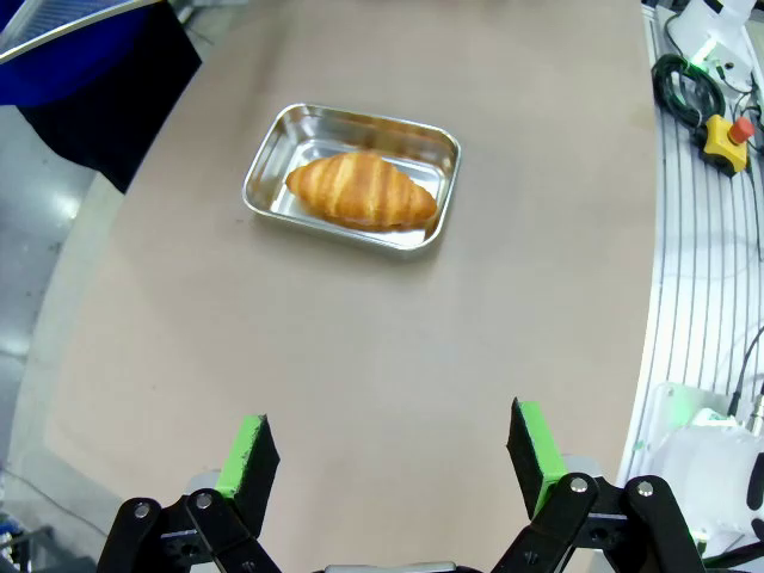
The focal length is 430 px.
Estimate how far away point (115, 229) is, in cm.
43.9
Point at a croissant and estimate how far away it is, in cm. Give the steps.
Location: (356, 190)
Opposite edges: (287, 185), (429, 194)
Size in pixels = sqrt((429 - 287)^2 + (194 - 185)^2) = 142 px
Actual size ≈ 13.8 cm
Depth = focal length * actual size / size in pixels = 430 * 13.8 / 142 = 41.8 cm
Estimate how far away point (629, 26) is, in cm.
49.7
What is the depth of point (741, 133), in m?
0.491
